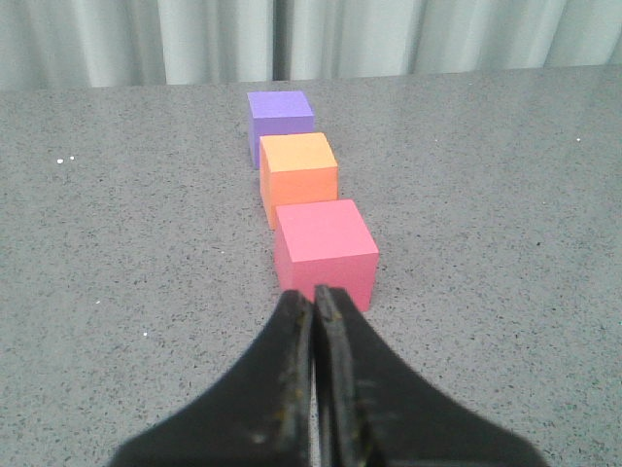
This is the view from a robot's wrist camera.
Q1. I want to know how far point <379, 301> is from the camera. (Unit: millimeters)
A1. Approx. 361 mm.

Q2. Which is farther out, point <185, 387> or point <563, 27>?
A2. Point <563, 27>.

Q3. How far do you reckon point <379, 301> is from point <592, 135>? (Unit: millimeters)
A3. Approx. 413 mm.

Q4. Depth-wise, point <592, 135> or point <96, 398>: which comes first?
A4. Point <96, 398>.

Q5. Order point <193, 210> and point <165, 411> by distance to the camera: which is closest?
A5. Point <165, 411>.

